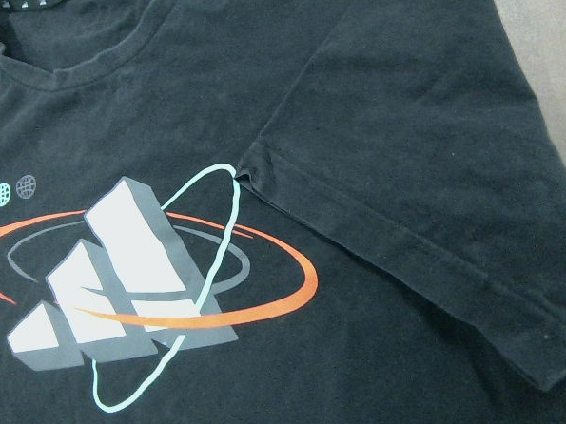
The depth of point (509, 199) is 19.8 cm.
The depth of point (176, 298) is 26.3 cm.
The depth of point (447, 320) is 21.4 cm.
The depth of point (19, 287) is 30.0 cm.
